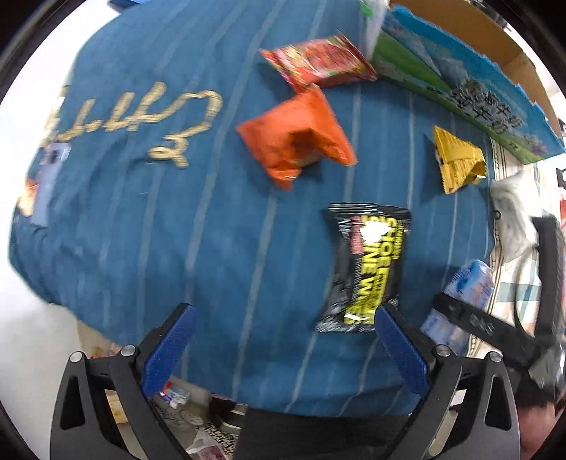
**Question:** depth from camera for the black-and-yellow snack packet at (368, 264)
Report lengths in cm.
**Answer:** 16.4 cm.

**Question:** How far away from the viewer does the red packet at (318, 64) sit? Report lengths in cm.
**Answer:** 15.5 cm.

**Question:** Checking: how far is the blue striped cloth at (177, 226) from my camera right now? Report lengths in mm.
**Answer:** 171 mm.

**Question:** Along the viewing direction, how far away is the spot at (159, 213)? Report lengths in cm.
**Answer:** 17.2 cm.

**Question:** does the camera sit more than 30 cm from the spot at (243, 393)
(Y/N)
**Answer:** N.

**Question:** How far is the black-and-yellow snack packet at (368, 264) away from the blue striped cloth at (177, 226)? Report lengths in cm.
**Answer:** 16.3 cm.

